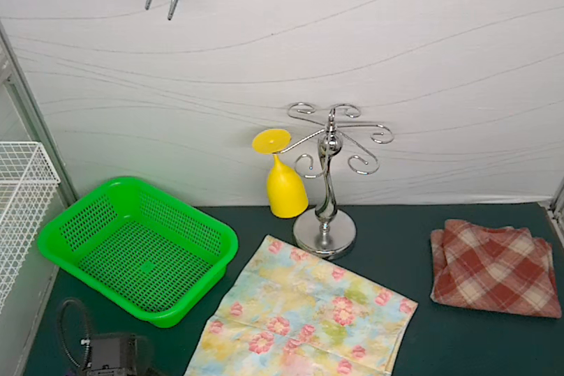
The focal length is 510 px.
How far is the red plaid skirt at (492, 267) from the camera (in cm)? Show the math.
True span ≈ 26.7 cm
Edges: (429, 259), (555, 275)
Apparent span = √((555 − 429)² + (275 − 259)²) = 127 px
Depth = focal length × true span ÷ apparent span = 510 × 26.7 ÷ 127 = 107.2 cm
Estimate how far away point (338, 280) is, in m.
1.093
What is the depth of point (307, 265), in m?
1.121
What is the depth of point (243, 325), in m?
1.022
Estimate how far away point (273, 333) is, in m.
1.000
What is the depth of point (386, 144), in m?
0.969
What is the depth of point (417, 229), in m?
1.170
